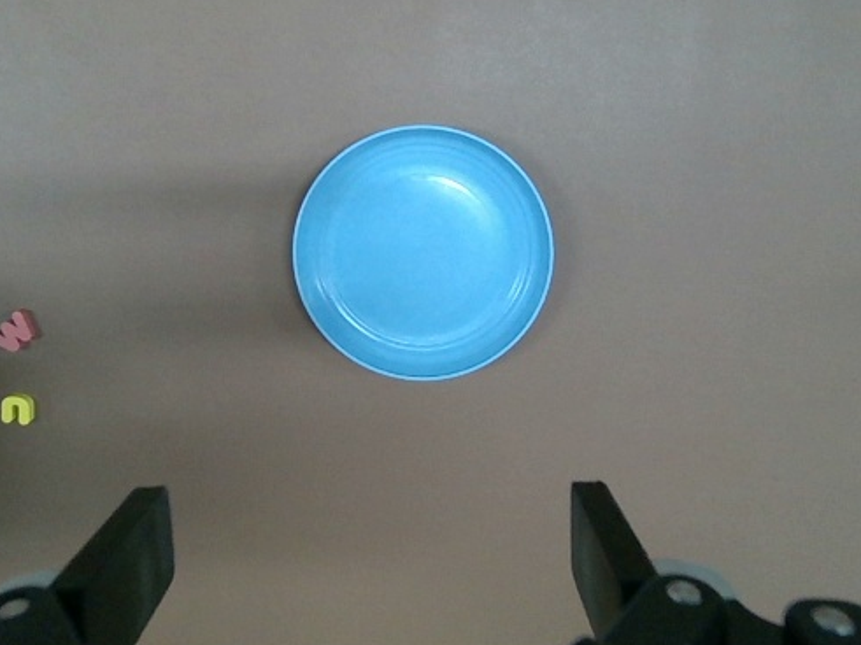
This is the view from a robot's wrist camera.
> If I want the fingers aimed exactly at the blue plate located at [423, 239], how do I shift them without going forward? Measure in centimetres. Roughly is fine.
2 right / 2 up
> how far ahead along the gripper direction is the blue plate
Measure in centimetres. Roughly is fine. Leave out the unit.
37
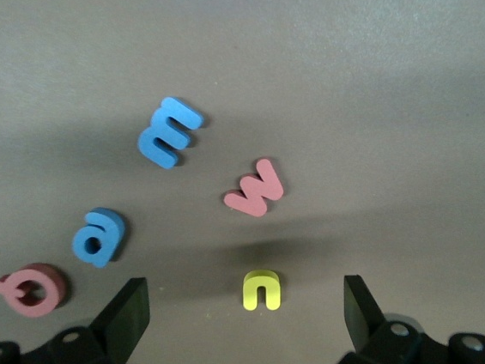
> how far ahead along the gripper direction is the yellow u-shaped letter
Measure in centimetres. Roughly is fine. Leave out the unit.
4
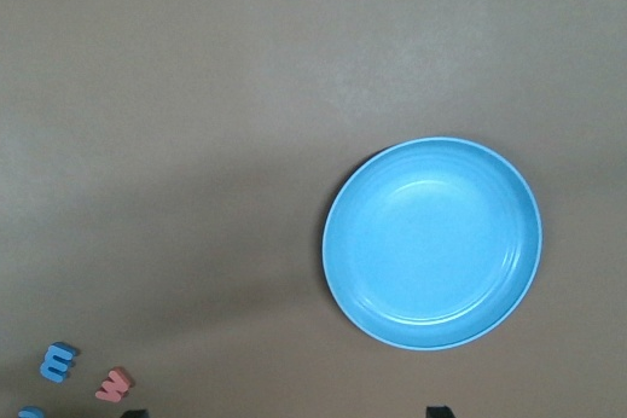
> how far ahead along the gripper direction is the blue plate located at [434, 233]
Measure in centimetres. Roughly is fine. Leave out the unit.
28
